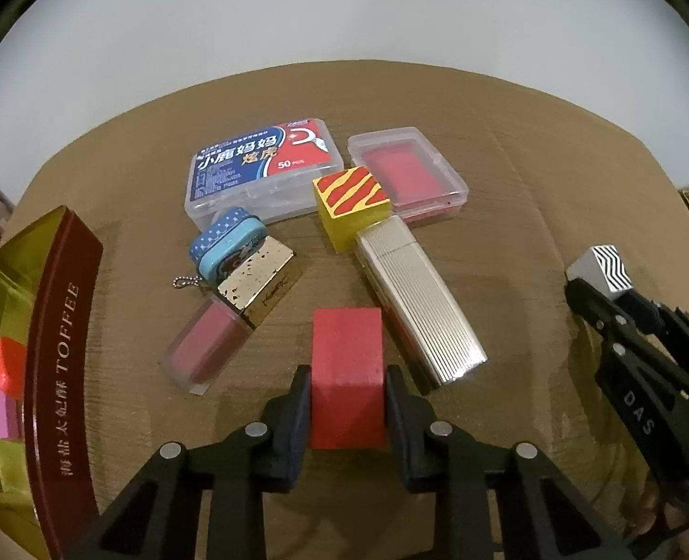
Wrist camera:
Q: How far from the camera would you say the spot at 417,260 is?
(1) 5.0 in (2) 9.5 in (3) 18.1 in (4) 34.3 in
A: 1
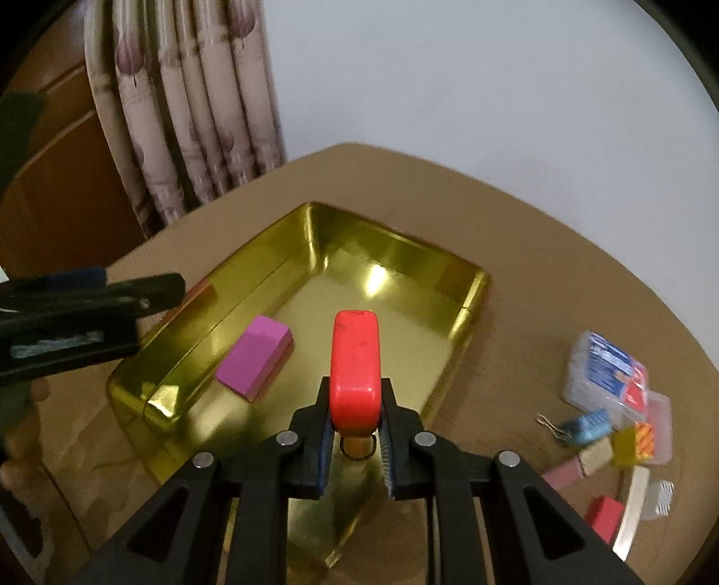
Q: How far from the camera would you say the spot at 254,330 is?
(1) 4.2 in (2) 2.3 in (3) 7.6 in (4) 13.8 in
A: 3
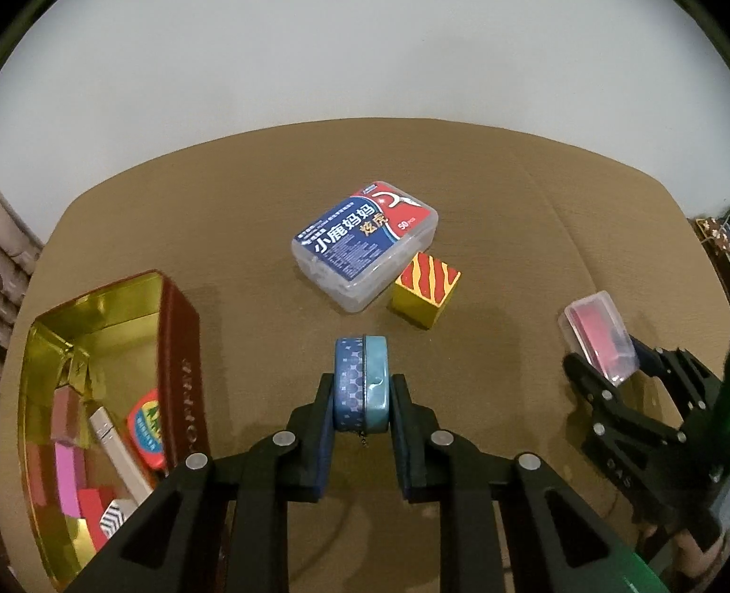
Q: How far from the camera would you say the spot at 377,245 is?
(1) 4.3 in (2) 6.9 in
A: 2
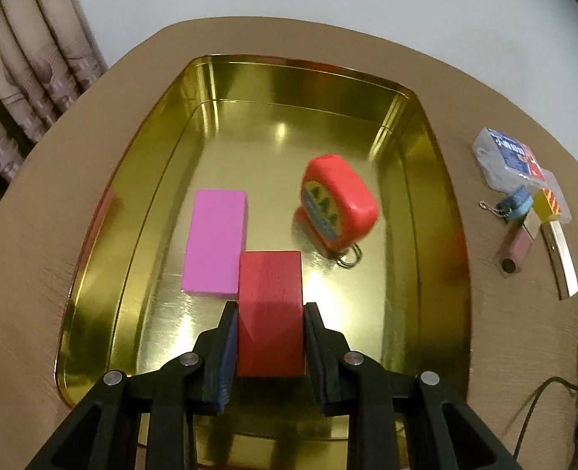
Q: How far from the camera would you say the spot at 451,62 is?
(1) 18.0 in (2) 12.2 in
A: 2
